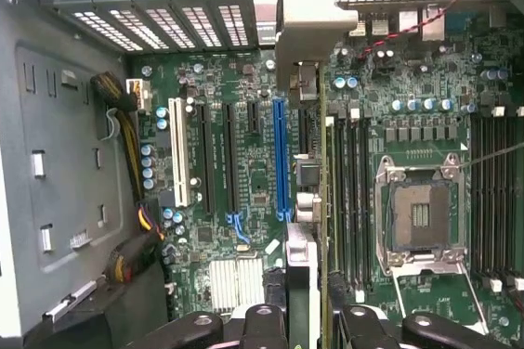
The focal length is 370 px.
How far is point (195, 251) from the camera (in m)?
0.306
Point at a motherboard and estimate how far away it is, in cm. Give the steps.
Pixel: (420, 202)
Opposite edges: (146, 189), (523, 176)
Apparent size = √((523 − 146)² + (189 − 176)²) = 377 px
Real size ≈ 31.6 cm
Distance = focal length × real size / apparent size = 370 × 31.6 / 377 = 31.0 cm
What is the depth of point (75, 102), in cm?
21.9
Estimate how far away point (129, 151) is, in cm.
28.5
